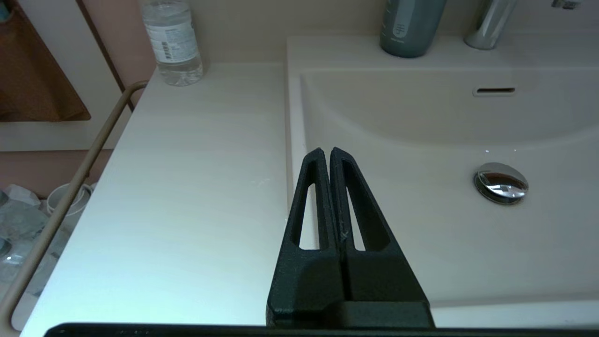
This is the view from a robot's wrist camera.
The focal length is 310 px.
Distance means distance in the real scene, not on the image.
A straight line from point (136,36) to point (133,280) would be 41.1 centimeters long.
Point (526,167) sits 43.9 centimeters from the camera.
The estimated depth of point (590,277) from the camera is 33.2 centimeters.
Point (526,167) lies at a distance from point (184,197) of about 47.4 centimeters.
